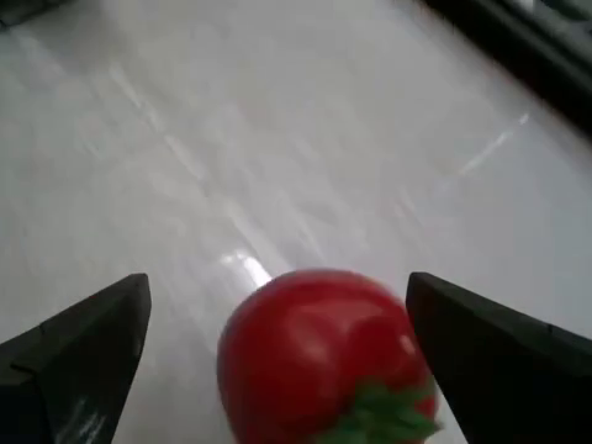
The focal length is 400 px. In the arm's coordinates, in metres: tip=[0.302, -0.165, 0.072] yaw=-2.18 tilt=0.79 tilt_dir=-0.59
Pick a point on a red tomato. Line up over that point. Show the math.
Red tomato: pixel (317, 352)
Going straight down, the gripper lands at: (275, 310)
Offset right in the image ≈ 0.012 m
Offset up in the image ≈ -0.014 m
Image right, in the arm's axes = (cos(yaw), sin(yaw)) = (cos(-2.18), sin(-2.18)) = (-0.572, -0.820)
Image up, in the arm's axes = (-sin(yaw), cos(yaw)) = (0.820, -0.572)
Move = offset right · image right + offset up · image up = 0.012 · (-0.572, -0.820) + (-0.014) · (0.820, -0.572) = (-0.018, -0.002) m
Goal = tip + move = (0.302, -0.165) + (-0.018, -0.002) = (0.284, -0.167) m
Distance to move = √((-0.018)² + (-0.002)²) = 0.018 m
Lined up already (within 0.02 m)? 0.018 < 0.02, so yes
